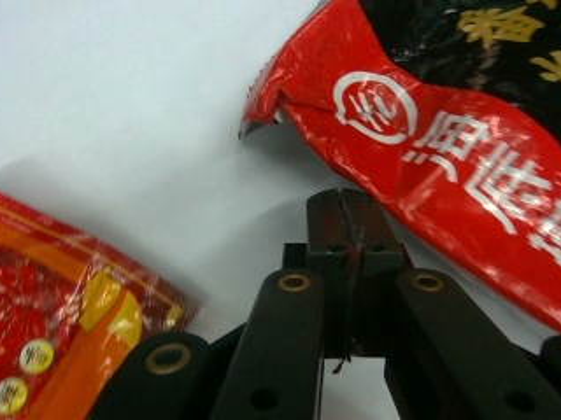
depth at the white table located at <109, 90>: 6in
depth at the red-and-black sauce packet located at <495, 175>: 4in
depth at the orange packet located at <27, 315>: 4in
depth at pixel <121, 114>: 6in
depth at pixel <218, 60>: 6in
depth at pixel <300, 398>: 2in
